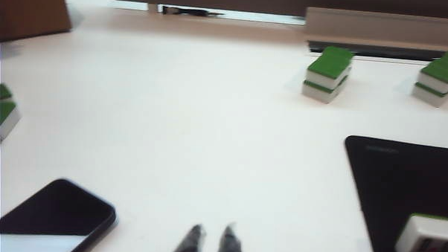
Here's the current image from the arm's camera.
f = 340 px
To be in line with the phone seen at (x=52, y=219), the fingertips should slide 148 millimeters left.
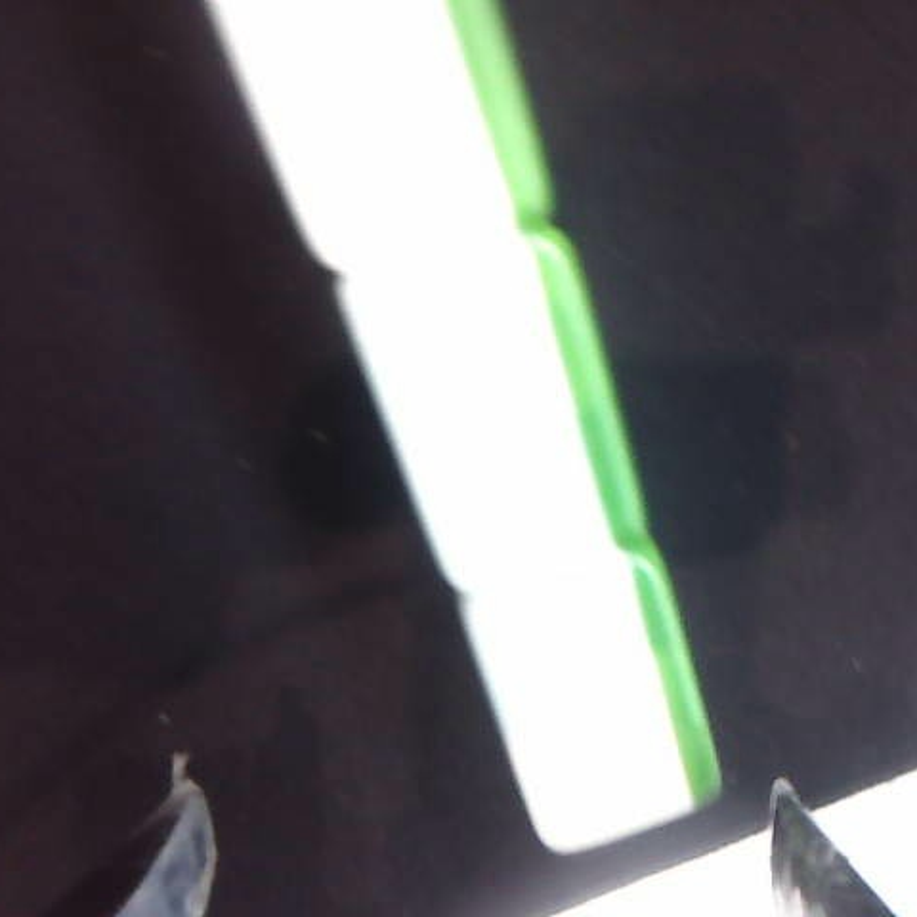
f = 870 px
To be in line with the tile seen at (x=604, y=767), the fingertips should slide 13 millimeters right.
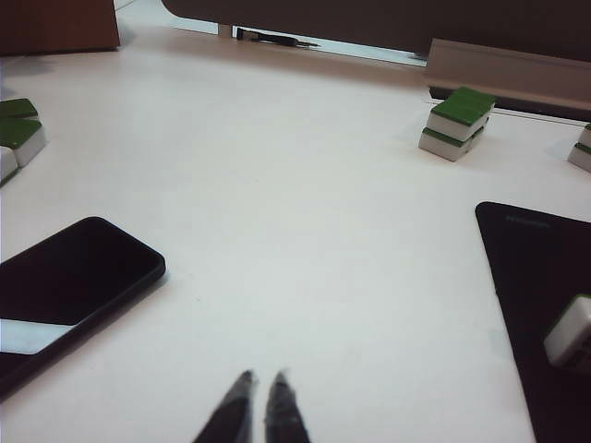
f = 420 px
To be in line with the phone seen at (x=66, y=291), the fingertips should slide 126 millimeters left.
